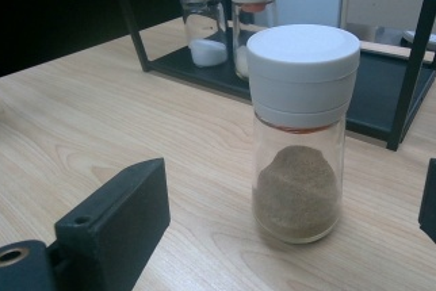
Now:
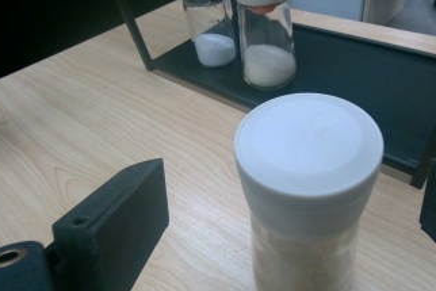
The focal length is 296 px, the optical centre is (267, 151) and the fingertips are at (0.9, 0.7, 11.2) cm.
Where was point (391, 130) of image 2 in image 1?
[366, 108]
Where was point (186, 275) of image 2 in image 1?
[188, 220]
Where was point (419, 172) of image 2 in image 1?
[391, 137]
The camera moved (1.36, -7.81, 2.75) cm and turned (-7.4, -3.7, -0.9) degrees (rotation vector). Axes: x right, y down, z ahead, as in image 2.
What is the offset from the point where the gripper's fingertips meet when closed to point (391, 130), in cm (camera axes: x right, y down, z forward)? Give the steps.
In image 1: (366, 108)
Lens distortion: small
With the camera's turn undone = (366, 108) rotated by (7.4, 3.7, 0.9) degrees = (392, 68)
Parallax in y = 68 - 130 = -62 px
Pixels from centre = 68 - 151 = -83 px
Depth = (focal length * move down - pixels from centre * move ahead) / parallax = (296 * (-7.81) - (-83) * 2.75) / (-62) = (-2311.76 - (-228.25)) / (-62) = -2083.51 / (-62) = 33.6 cm
Right of the camera: about 14.2 cm
Down from the camera: about -2.4 cm
From the fingertips = (right, down, depth) - fingertips = (14.2, -2.4, 33.6) - (0.9, 0.7, 11.2) = (13.3, -3.1, 22.4) cm
Is that point where the fingertips would close? no
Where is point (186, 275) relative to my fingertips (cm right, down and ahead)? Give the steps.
In image 1: (188, 220)
Lens distortion: small
With the camera's turn undone = (188, 220) rotated by (7.4, 3.7, 0.9) degrees = (209, 179)
Parallax in y = 179 - 275 = -96 px
Pixels from centre = 179 - 151 = 28 px
Depth = (focal length * move down - pixels from centre * move ahead) / parallax = (296 * (-7.81) - 28 * 2.75) / (-96) = (-2311.76 - 77) / (-96) = -2388.76 / (-96) = 24.9 cm
Right of the camera = (x - centre x) * depth / focal length = (186 - 267) * 24.9 / 296 = -6.8 cm
Down from the camera = (y - centre y) * depth / focal length = (275 - 151) * 24.9 / 296 = 10.4 cm
From the fingertips = (right, down, depth) - fingertips = (-6.8, 10.4, 24.9) - (0.9, 0.7, 11.2) = (-7.7, 9.7, 13.7) cm
Is that point where the fingertips would close? no
